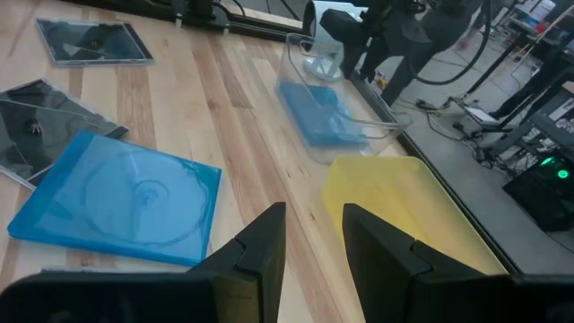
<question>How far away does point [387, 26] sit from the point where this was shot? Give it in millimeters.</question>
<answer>about 421 mm</answer>
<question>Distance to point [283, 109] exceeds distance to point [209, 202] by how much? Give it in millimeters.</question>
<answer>about 213 mm</answer>
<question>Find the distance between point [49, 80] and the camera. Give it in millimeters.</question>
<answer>about 405 mm</answer>
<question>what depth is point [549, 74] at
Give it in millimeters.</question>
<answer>about 2692 mm</answer>
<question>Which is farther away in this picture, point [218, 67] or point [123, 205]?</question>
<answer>point [218, 67]</answer>
